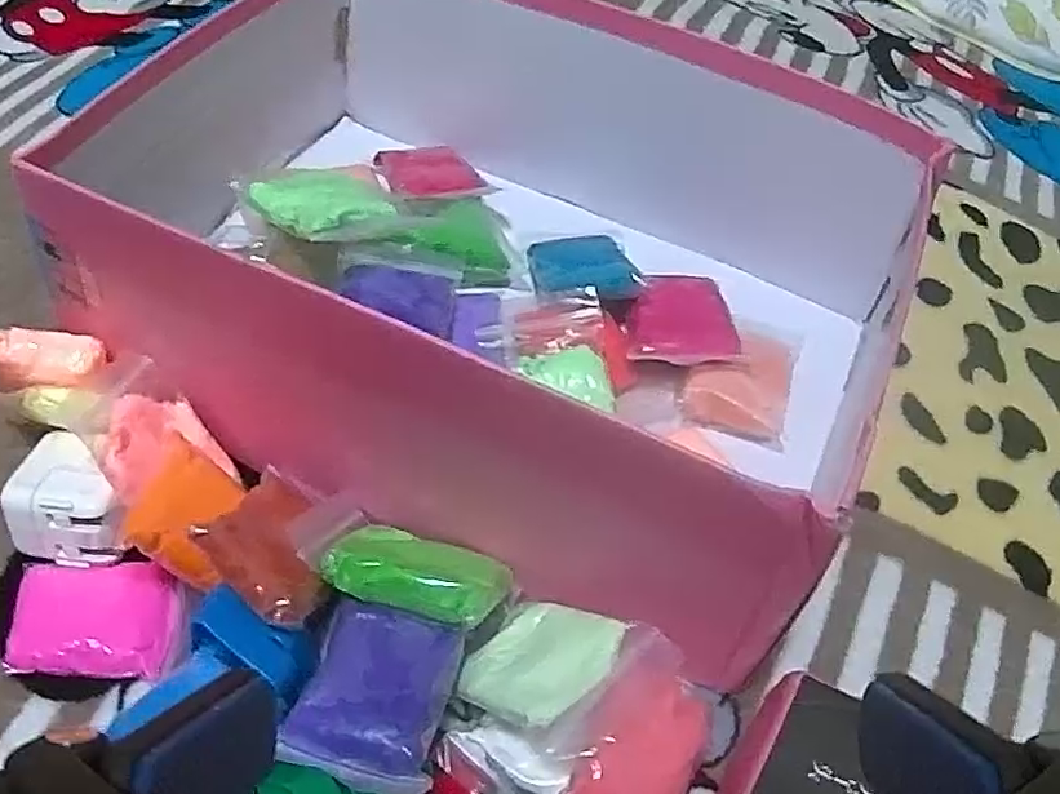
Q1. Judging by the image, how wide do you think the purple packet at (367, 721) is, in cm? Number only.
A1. 3.9

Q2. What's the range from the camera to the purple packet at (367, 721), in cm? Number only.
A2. 25.6

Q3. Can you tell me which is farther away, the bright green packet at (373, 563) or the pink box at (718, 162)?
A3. pink box

